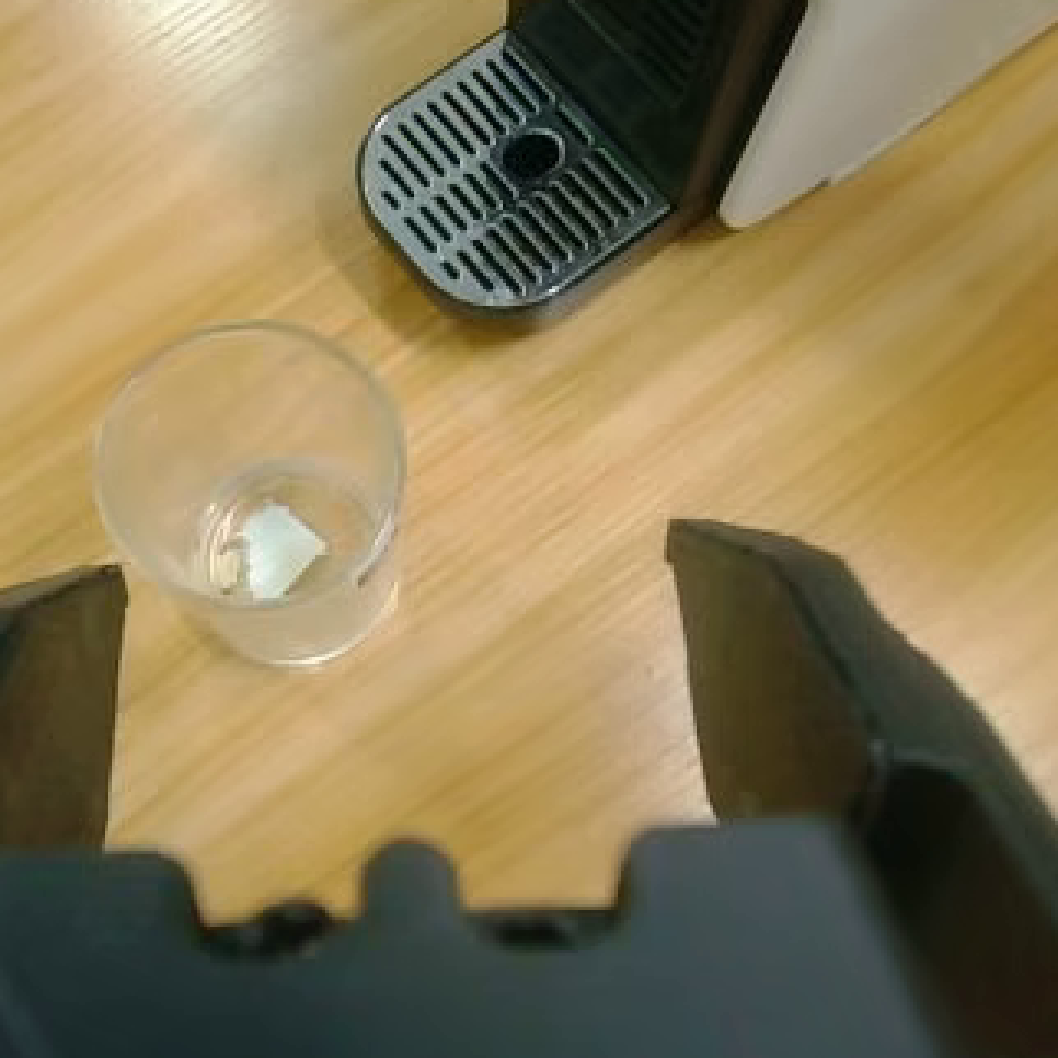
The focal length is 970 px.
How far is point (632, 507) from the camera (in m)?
0.303
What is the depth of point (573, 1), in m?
0.271
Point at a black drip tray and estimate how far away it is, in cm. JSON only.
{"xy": [504, 195], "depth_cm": 30.0}
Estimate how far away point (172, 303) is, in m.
0.321
